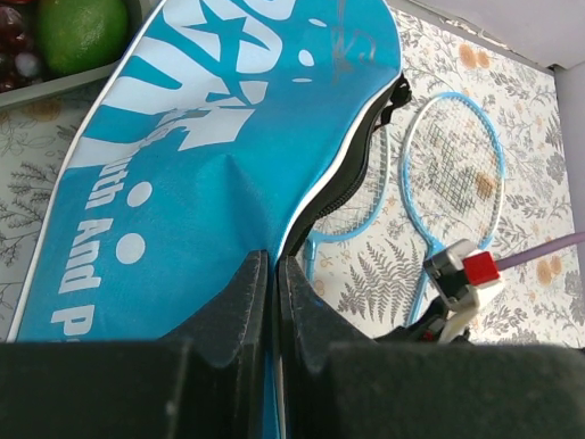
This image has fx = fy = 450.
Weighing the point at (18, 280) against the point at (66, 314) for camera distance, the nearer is the point at (66, 314).
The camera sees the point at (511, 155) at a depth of 71 centimetres.
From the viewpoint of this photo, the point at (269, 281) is 13 centimetres away.
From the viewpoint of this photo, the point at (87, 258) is 18 centimetres away.
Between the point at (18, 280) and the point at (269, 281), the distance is 28 centimetres.
